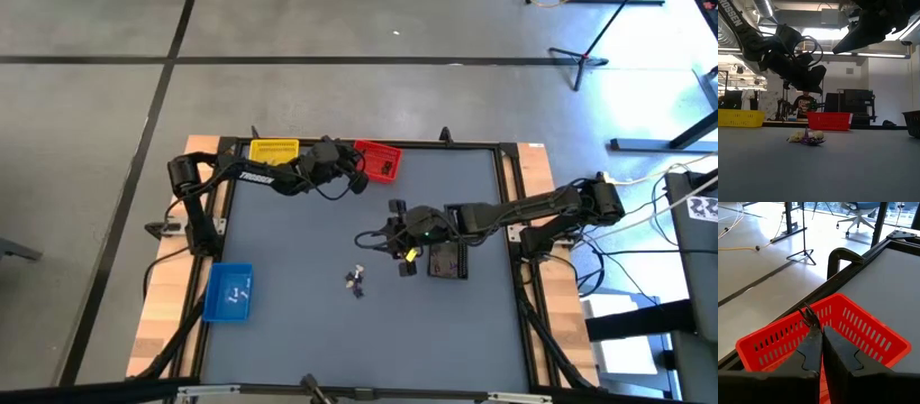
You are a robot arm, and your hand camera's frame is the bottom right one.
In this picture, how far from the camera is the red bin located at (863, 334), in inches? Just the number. 9.3
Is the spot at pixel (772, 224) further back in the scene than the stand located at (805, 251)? Yes.
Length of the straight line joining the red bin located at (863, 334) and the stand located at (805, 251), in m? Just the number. 2.242
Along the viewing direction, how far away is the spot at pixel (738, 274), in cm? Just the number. 195.4
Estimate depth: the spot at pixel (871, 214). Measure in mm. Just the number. 2959
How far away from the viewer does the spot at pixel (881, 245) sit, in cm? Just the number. 47.7
